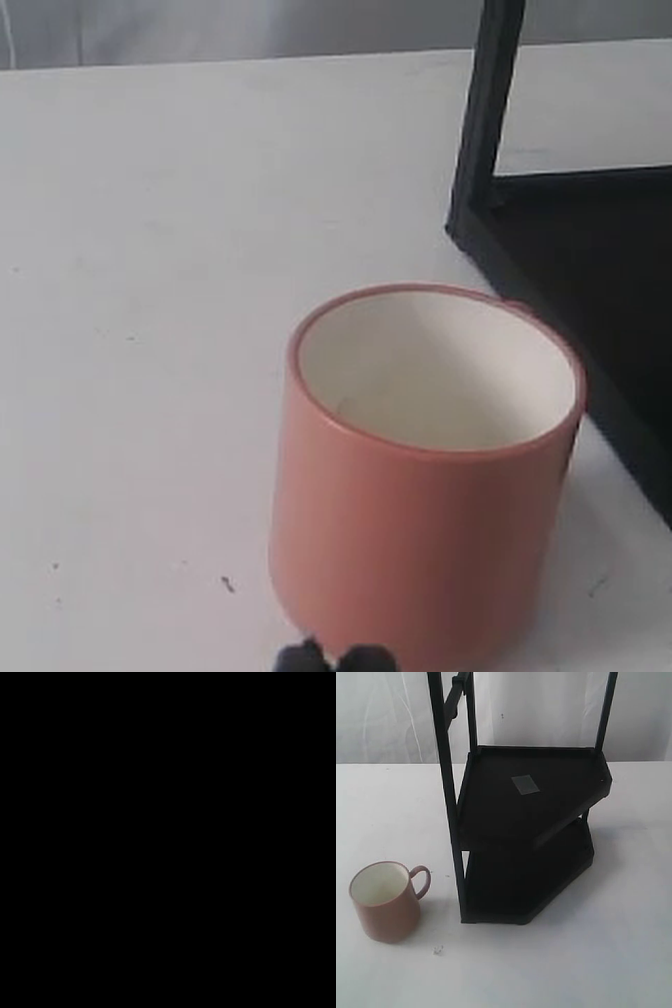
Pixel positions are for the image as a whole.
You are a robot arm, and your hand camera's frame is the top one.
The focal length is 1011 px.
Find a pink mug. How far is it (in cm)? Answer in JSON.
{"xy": [425, 481], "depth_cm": 24.6}
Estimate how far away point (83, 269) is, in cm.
47.5
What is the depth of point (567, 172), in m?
0.592
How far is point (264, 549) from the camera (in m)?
0.333
